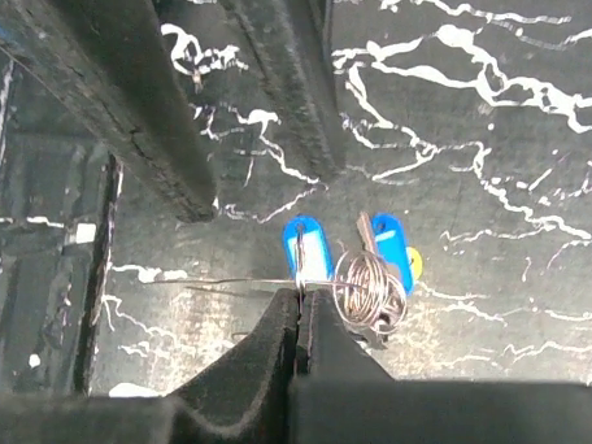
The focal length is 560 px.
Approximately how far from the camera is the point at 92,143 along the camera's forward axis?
332 millimetres

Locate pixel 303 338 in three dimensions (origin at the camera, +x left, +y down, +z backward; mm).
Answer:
(-1, 22, -105)

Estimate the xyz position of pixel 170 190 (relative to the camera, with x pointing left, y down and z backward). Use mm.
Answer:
(23, -6, -107)

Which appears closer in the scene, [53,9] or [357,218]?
[53,9]

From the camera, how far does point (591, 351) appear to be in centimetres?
29.6

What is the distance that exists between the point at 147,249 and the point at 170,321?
1.65 inches

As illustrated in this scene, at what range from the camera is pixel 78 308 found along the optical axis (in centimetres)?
31.8

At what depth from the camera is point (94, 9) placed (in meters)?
0.089

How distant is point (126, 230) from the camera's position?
1.053 ft

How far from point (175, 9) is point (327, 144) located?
10.78 inches

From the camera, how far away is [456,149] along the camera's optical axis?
31.7cm

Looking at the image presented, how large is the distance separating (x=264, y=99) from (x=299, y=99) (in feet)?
0.782

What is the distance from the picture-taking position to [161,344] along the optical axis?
310 mm

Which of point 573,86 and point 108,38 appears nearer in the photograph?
point 108,38

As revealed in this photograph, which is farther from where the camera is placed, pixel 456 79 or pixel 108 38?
pixel 456 79

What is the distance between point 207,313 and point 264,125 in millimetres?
111

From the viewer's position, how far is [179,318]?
1.022ft

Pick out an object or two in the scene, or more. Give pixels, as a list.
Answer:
- keyring (365,287)
